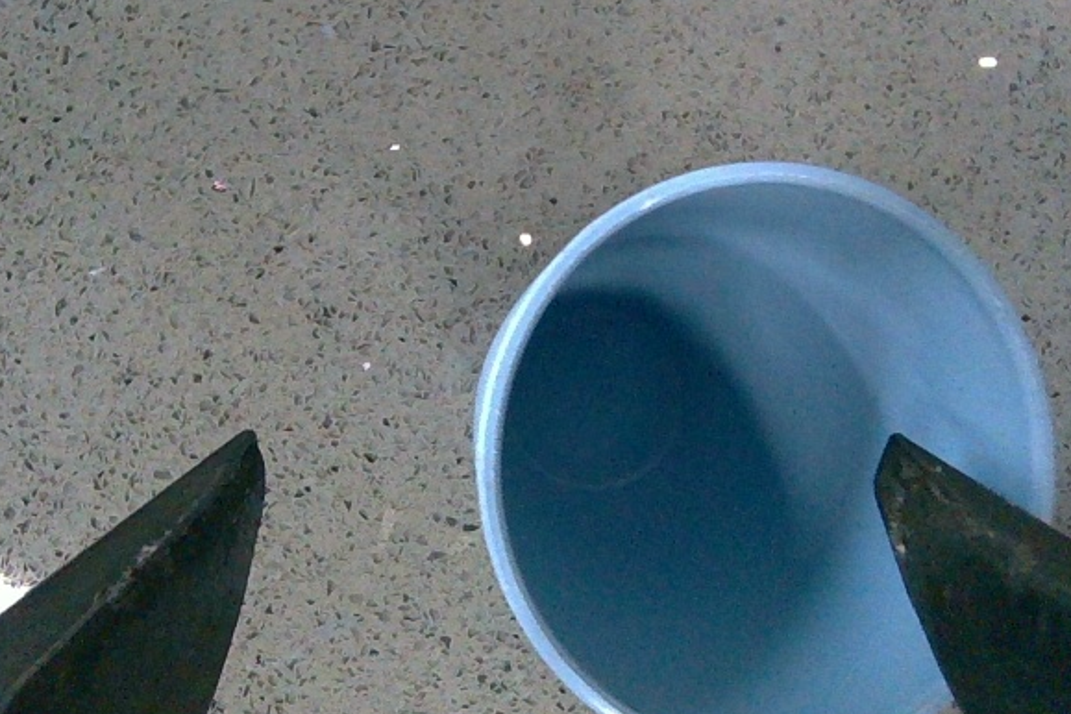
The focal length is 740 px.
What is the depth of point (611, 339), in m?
0.192
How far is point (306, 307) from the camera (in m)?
0.187
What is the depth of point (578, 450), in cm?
18.9
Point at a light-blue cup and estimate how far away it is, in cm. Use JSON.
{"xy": [701, 381], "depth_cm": 19.1}
